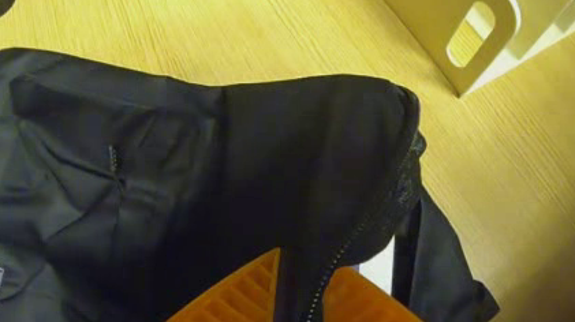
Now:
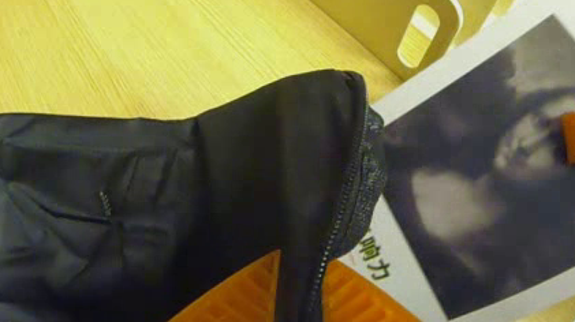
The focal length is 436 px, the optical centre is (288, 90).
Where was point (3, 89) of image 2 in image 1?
[41, 24]
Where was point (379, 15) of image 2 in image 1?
[433, 6]
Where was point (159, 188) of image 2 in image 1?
[169, 152]
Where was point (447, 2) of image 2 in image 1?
[507, 4]
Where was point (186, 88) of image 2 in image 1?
[222, 49]
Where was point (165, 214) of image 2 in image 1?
[167, 175]
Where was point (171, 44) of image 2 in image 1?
[216, 5]
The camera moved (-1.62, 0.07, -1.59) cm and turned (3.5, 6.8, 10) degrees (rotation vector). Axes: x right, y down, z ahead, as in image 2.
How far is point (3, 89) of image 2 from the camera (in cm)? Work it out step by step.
Match in image 1: (41, 24)
Lens distortion: too large to triangulate
Estimated depth ≈ 40.0 cm
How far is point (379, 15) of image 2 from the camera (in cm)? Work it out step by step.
Match in image 1: (433, 6)
Lens distortion: too large to triangulate
Estimated depth ≈ 39.3 cm
